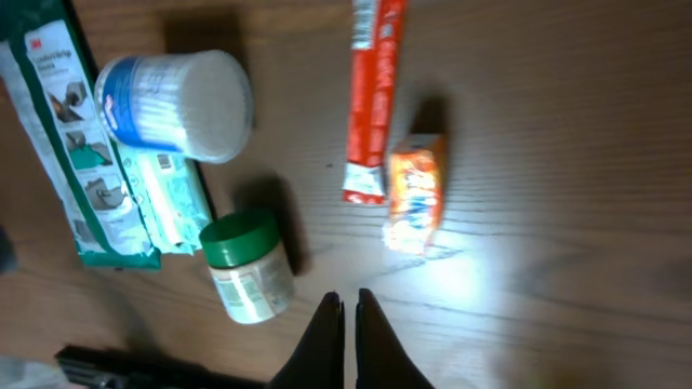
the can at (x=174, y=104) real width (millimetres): 65
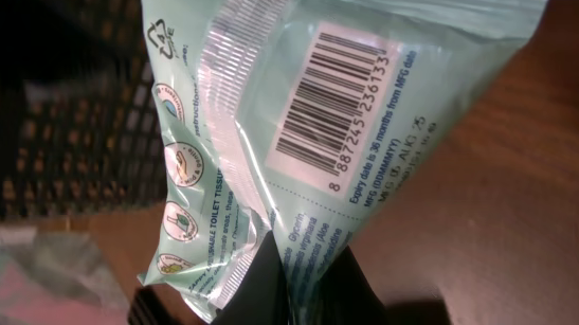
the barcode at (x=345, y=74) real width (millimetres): 16
